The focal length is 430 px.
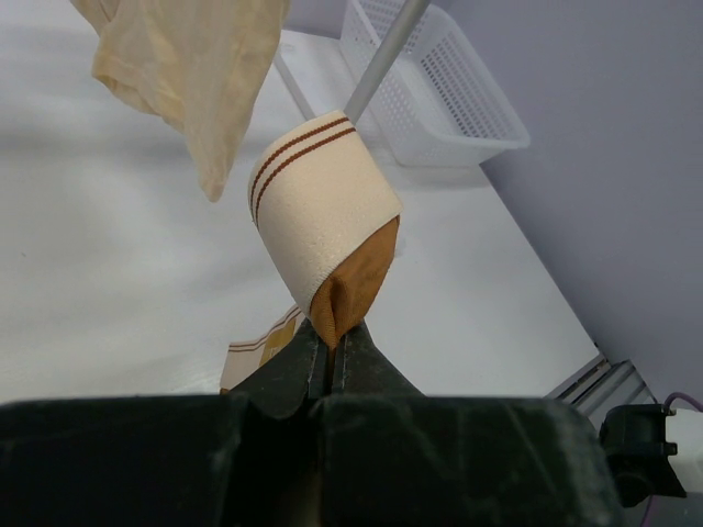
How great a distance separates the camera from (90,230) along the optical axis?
0.399 meters

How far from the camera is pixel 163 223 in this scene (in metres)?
0.439

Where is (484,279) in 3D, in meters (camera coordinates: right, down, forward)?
(0.198, 0.015, 0.653)

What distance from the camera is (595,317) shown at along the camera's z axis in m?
0.755

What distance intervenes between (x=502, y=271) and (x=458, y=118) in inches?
12.81

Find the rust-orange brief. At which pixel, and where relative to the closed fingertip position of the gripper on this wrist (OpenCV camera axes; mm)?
(352, 280), offset (5, -13, -41)

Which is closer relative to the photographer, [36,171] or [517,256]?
[36,171]

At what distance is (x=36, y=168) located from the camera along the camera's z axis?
15.84 inches

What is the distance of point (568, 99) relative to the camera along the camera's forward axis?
2.356 feet

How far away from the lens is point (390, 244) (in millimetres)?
123

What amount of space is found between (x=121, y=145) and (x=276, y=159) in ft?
1.409

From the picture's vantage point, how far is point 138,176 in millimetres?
451

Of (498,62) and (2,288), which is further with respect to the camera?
(498,62)

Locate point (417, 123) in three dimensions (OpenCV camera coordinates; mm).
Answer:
(89, -204, 600)

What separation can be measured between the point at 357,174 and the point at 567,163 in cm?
74.0

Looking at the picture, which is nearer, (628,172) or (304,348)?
(304,348)

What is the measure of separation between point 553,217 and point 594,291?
14.9 centimetres

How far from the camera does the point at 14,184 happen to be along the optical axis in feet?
1.264
